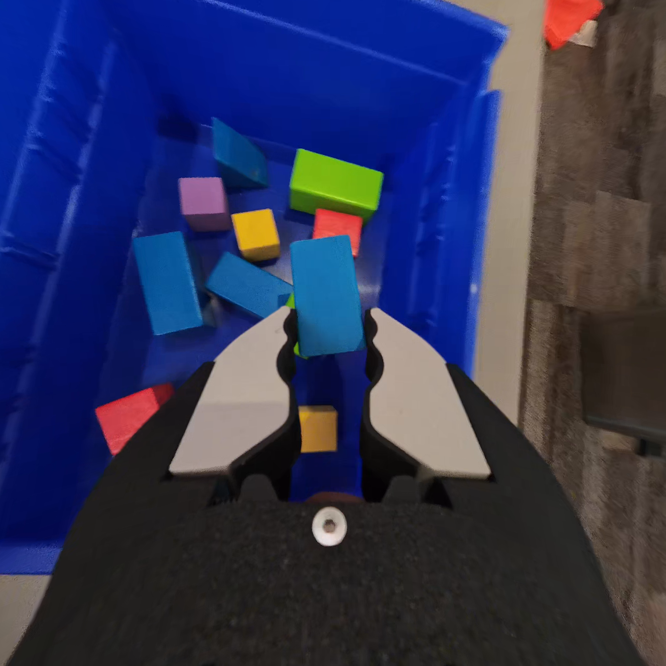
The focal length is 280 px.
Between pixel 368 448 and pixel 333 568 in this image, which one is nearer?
pixel 333 568

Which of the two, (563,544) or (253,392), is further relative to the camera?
(253,392)

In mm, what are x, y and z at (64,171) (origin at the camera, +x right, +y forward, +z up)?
(-133, 138, 80)

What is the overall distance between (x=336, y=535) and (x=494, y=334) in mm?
235

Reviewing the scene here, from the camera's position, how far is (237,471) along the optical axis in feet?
0.204

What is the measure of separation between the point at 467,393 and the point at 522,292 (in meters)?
0.212

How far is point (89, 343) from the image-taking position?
16.8 centimetres

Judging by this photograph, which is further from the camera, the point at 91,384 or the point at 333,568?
the point at 91,384

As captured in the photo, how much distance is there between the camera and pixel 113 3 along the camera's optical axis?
0.469 ft

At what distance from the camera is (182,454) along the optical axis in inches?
2.53

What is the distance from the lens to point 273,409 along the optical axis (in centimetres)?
7.6

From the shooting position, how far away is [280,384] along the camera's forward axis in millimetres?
83

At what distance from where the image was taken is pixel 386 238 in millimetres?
225

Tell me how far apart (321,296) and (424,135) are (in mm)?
151

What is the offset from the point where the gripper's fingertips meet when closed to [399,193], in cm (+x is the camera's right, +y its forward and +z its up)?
(5.2, 7.3, 9.8)

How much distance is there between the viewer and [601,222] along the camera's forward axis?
111.6cm

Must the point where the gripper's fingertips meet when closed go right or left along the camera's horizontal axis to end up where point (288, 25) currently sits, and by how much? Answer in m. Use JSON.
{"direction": "left", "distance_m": 0.022}

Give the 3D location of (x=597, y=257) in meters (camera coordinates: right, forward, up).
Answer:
(1.040, 1.100, 0.296)

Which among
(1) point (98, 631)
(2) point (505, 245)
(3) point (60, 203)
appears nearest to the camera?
(1) point (98, 631)

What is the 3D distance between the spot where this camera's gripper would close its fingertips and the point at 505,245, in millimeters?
196

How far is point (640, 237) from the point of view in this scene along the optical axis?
3.738ft

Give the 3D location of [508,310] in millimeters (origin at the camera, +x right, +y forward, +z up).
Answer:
(151, 240, 19)

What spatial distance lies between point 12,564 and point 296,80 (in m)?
0.291

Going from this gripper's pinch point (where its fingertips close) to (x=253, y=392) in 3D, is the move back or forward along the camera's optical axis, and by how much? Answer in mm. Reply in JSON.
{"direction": "back", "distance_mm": 62}

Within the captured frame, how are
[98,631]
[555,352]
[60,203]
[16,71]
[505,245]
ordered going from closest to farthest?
1. [98,631]
2. [16,71]
3. [60,203]
4. [505,245]
5. [555,352]

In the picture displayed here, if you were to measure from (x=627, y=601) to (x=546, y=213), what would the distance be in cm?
144.4

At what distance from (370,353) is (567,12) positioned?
1.858 metres
